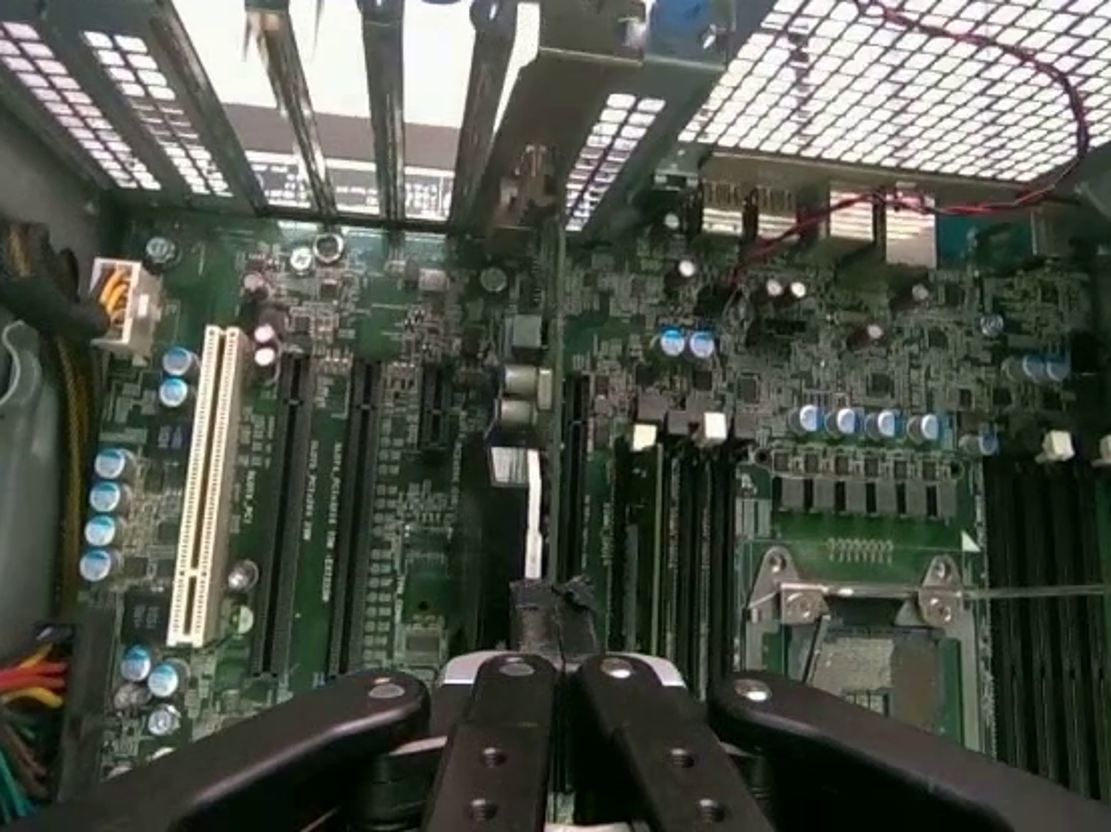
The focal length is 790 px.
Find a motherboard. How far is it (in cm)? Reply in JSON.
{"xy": [367, 430], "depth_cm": 23.4}
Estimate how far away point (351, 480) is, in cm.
23.1
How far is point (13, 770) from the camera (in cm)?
17.6
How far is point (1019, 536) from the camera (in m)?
0.253
